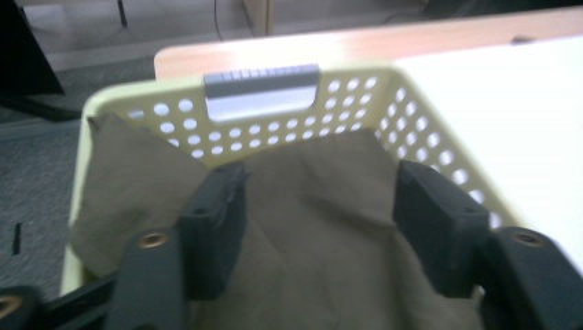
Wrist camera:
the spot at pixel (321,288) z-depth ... 18.5 cm
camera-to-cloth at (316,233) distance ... 20.7 cm
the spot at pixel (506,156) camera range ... 29.3 cm
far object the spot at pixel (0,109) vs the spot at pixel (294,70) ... the spot at pixel (0,109)
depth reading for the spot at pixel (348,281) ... 18.6 cm
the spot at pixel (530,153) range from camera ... 29.9 cm
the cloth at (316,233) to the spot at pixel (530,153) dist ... 24.9 cm
